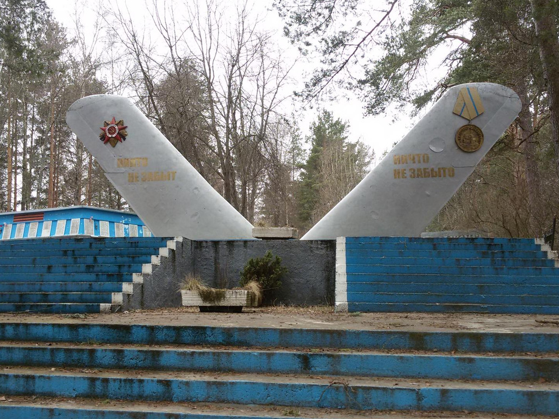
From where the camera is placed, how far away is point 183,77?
615 inches

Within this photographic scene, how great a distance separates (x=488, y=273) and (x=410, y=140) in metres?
2.61

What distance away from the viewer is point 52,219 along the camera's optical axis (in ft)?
40.5

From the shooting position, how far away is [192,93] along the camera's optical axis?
15632 mm

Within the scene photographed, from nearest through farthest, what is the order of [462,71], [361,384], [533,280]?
[361,384], [533,280], [462,71]

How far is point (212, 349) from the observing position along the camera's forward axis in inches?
166

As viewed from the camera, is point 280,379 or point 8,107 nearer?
point 280,379

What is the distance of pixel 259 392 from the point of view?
3644 millimetres

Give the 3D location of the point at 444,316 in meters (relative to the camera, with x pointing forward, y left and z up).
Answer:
(5.88, -2.02, -1.31)

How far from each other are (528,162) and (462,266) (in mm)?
8492

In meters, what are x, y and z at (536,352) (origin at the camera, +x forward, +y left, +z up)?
(4.13, -2.21, -1.23)

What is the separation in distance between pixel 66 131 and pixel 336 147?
19776 millimetres

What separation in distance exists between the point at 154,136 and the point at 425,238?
17.9ft

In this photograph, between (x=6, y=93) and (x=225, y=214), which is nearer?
(x=225, y=214)

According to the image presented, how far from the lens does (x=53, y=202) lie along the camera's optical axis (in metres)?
22.7

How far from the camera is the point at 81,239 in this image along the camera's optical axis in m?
8.93

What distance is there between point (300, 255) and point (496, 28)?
21.3ft

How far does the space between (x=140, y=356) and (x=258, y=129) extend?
1209cm

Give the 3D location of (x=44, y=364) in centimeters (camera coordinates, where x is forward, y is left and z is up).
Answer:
(430, 210, -138)

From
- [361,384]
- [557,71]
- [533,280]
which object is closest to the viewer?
[361,384]

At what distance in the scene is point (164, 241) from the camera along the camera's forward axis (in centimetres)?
846

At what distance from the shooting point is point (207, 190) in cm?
917

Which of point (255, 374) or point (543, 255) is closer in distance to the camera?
point (255, 374)
